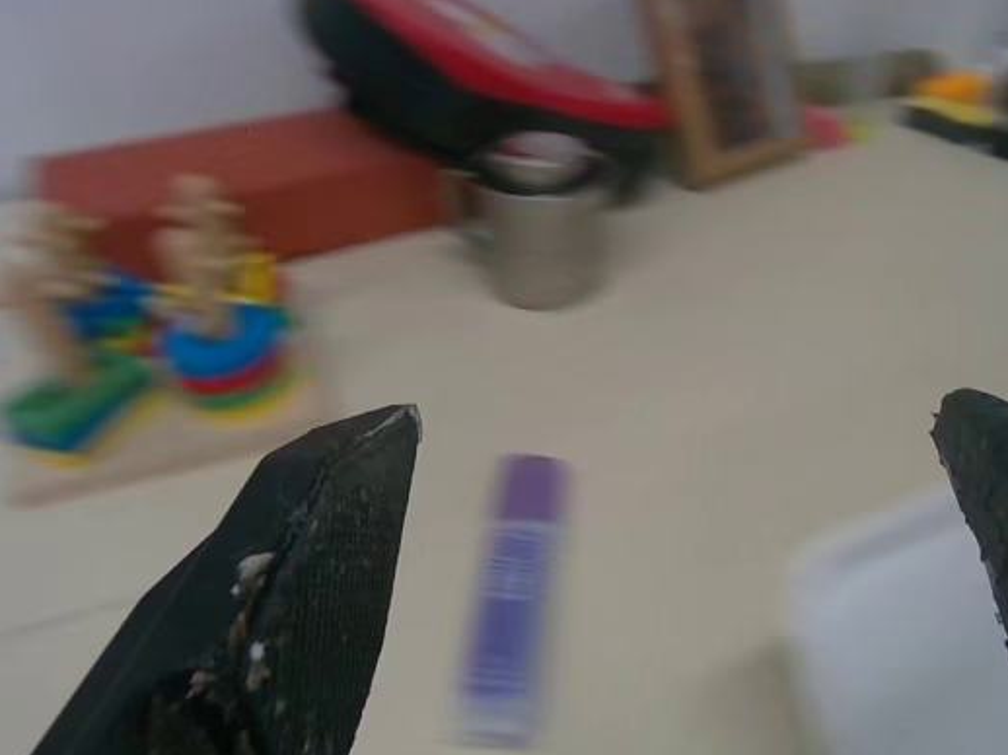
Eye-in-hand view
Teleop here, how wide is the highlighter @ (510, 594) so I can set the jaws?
27 mm.
